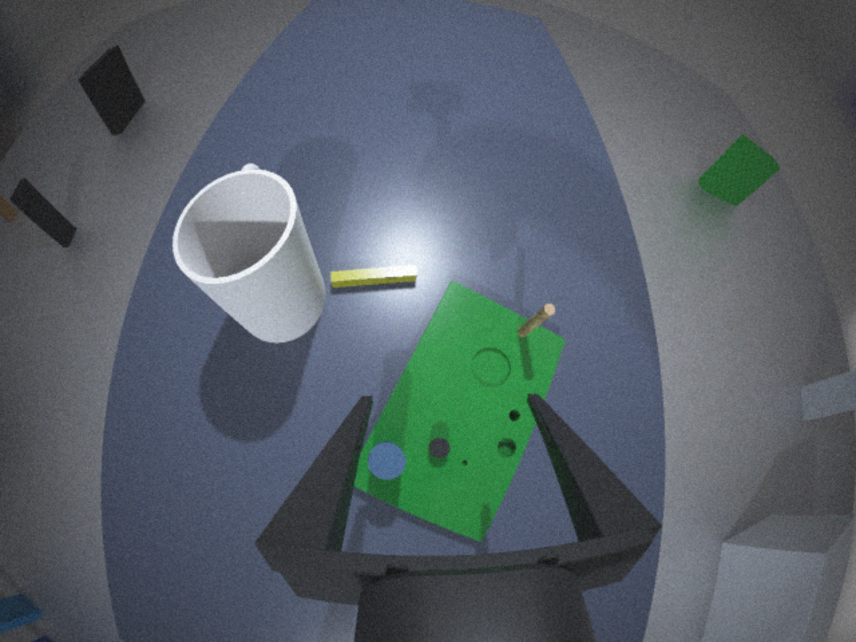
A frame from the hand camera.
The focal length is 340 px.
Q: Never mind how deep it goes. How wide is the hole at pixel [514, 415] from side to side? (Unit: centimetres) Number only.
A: 0.8
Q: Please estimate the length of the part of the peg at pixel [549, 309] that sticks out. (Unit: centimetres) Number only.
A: 4.9
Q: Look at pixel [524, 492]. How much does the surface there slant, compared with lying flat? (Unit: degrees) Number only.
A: 0
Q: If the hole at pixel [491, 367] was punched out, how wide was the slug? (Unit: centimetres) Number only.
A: 2.9
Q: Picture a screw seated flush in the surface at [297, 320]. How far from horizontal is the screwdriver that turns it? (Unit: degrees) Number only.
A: 0
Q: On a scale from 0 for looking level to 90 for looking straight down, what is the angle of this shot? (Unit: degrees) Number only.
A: 70
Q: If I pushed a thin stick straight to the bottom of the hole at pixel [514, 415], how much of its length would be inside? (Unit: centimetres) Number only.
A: 1.0
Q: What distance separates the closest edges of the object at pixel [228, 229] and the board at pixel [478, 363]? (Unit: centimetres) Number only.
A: 7.5
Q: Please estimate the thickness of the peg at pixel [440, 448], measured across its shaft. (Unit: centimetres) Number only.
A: 1.3
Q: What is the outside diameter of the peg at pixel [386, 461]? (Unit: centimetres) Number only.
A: 2.0
